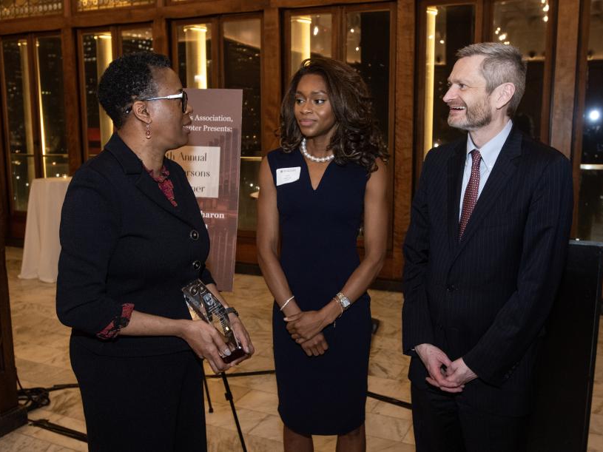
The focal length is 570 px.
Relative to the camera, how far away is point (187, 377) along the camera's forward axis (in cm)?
181

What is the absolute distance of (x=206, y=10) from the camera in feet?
22.2

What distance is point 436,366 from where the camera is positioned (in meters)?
1.80

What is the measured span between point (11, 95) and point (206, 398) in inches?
269

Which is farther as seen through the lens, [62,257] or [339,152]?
[339,152]

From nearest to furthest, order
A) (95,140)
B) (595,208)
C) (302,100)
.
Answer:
(302,100), (595,208), (95,140)

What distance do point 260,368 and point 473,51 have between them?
3.03m

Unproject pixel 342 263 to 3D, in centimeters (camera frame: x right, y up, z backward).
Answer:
(17, -15, -229)

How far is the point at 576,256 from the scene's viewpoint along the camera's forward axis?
1804 mm

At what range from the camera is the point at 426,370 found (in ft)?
6.13

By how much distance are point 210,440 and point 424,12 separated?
468cm

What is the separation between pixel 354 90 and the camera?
2255 millimetres

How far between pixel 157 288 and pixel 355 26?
5234 millimetres

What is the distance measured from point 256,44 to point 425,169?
5236 millimetres

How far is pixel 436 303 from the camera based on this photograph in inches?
72.2

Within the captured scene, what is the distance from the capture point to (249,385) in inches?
153

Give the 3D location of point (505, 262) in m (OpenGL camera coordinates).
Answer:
(0.61, -0.11, -1.69)

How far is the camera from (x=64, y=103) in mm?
8117

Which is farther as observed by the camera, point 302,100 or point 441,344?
point 302,100

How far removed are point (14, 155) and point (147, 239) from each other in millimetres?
8222

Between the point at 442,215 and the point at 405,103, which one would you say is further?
the point at 405,103

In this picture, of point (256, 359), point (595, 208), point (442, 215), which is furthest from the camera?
point (595, 208)

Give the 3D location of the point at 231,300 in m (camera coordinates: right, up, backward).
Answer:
(-0.72, -0.77, -5.89)
